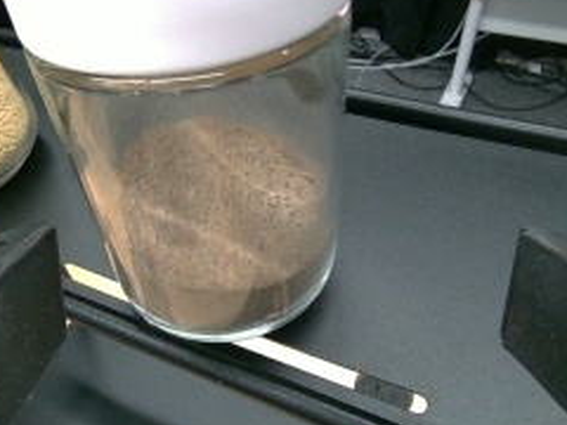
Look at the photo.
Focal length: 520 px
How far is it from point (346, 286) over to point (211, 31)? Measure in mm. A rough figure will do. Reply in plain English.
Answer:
The straight-line distance between point (346, 286) and point (211, 31) is 89 millimeters.
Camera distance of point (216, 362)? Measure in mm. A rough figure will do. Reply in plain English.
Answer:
From the lens, point (216, 362) is about 123 millimeters away.
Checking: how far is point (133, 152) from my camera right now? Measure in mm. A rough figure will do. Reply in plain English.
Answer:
Point (133, 152) appears at a camera distance of 87 millimeters.
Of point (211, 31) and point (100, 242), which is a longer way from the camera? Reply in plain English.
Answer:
Between point (100, 242) and point (211, 31), the one that lies farther from the camera is point (100, 242).
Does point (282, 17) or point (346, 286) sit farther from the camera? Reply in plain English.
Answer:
Measured from the camera, the farther of point (282, 17) and point (346, 286) is point (346, 286).
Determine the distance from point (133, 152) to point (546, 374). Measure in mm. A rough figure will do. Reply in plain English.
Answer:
The vector from point (133, 152) to point (546, 374) has a length of 78 millimeters.
